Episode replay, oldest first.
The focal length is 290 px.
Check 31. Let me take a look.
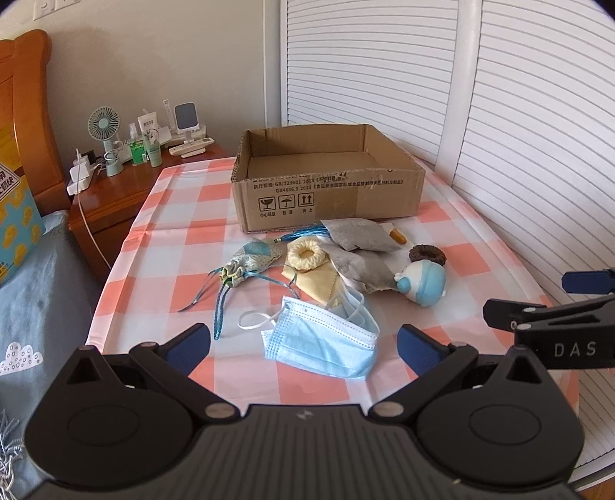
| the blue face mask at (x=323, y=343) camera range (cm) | 22.1 |
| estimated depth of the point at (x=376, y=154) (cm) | 51.2 |
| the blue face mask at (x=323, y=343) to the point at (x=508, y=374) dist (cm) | 16.6 |
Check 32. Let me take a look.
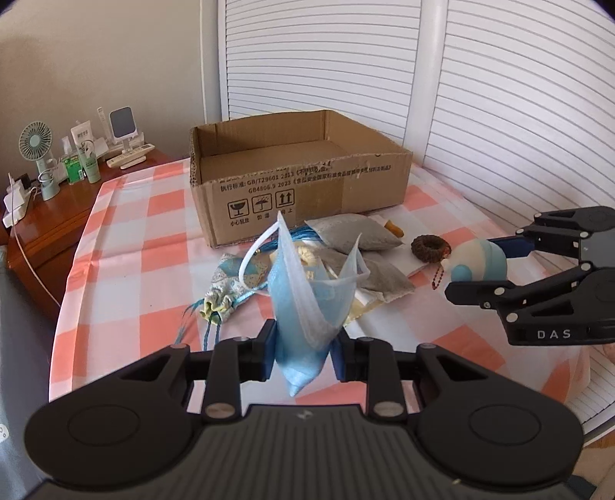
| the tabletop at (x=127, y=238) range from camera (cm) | 30.4 |
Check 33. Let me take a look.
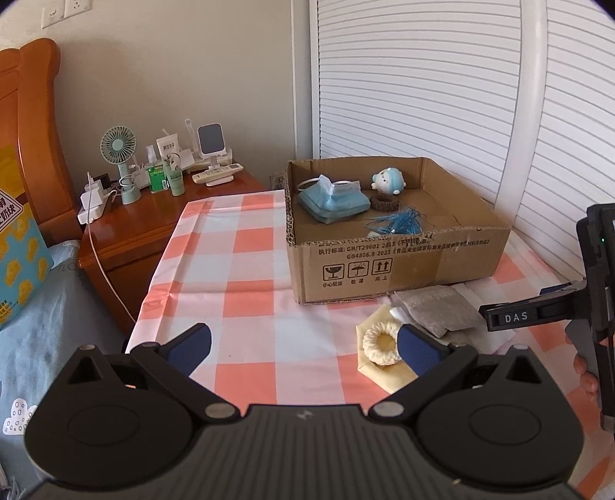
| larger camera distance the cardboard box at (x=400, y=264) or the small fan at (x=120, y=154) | small fan |
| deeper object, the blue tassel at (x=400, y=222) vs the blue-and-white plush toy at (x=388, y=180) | blue-and-white plush toy |
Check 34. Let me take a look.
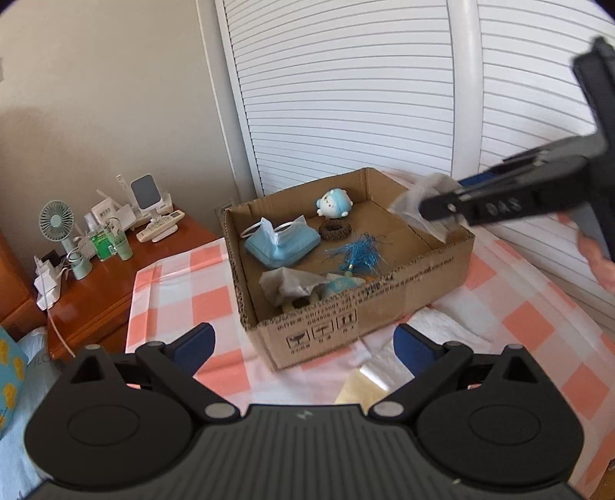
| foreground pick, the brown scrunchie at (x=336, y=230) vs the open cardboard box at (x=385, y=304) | open cardboard box |
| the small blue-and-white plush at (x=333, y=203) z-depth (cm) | 42.8 |
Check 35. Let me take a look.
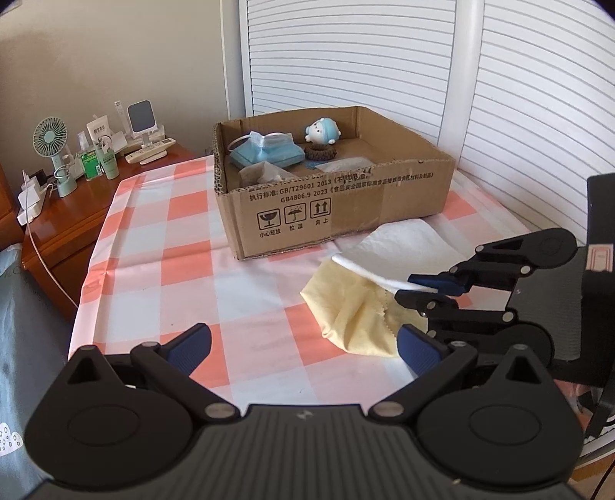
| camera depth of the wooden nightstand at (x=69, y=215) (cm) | 45.8 |
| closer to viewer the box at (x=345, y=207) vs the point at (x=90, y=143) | box at (x=345, y=207) |
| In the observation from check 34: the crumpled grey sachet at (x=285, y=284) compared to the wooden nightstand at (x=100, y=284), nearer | crumpled grey sachet |
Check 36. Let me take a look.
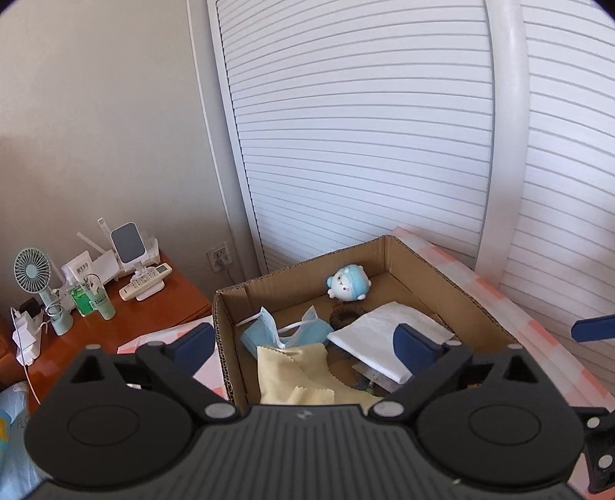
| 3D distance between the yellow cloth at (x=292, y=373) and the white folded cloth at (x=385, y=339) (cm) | 10.7 |
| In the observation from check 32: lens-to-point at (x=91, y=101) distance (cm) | 60.5 |
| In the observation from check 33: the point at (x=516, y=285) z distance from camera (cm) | 29.2 |
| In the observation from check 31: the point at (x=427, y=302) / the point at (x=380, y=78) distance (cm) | 60.6 |
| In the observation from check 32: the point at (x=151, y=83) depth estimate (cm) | 72.7 |
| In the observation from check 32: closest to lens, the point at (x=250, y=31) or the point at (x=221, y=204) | point at (x=221, y=204) |
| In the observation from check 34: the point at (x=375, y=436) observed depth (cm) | 5.1 |
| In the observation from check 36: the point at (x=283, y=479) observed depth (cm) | 4.0 |
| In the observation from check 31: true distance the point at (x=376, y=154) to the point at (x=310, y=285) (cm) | 34.2 |
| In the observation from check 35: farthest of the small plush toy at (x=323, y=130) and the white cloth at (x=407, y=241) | small plush toy |
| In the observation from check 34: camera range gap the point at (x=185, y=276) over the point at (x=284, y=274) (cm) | 12.4 |
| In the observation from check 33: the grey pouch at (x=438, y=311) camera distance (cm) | 24.2 |
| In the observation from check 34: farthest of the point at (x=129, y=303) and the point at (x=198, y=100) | point at (x=198, y=100) |
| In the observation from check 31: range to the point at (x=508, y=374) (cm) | 6.4 |
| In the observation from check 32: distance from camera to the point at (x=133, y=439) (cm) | 4.4 |
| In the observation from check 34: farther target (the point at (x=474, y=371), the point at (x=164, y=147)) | point at (x=164, y=147) |
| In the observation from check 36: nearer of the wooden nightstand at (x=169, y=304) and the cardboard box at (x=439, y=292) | cardboard box |
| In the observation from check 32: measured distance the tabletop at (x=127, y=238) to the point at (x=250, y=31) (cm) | 76.8 |
